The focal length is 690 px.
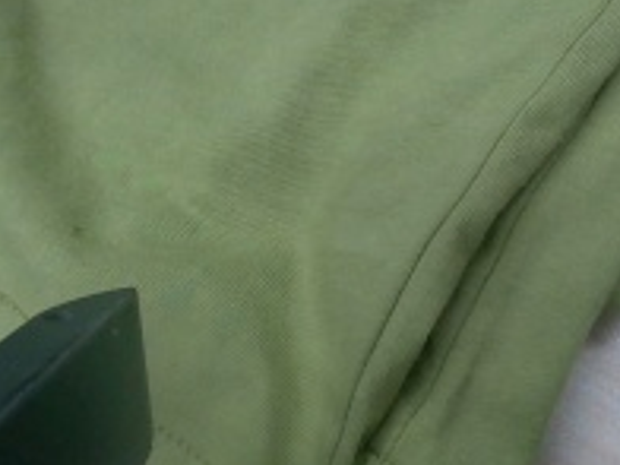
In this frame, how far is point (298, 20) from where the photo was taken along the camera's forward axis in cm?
16.1

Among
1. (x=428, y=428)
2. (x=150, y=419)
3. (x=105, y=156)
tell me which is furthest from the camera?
(x=105, y=156)

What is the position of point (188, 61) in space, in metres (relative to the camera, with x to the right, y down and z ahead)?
(-0.027, -0.039, 0.166)

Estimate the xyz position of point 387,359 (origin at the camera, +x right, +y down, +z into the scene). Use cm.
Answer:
(1.3, 2.1, 11.2)

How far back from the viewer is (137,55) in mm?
170

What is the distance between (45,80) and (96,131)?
1.9cm

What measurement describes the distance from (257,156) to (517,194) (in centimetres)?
5.5

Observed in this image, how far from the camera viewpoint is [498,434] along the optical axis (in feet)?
0.375

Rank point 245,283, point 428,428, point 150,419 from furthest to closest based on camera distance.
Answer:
point 245,283 → point 428,428 → point 150,419

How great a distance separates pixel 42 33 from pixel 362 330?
112 millimetres

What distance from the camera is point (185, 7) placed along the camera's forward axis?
0.176m

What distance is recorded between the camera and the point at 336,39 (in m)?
0.152

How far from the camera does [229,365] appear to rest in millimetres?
124

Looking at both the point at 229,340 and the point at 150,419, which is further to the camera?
the point at 229,340

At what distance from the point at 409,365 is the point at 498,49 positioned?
0.064 meters

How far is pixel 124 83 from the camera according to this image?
16.6 centimetres

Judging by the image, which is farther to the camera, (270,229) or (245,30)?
(245,30)

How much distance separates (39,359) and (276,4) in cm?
11.9

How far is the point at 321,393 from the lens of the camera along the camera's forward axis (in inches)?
4.80

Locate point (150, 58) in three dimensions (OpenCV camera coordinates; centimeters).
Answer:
(-3.6, -4.0, 16.9)

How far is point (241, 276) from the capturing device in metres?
0.137

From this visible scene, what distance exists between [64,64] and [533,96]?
0.358ft
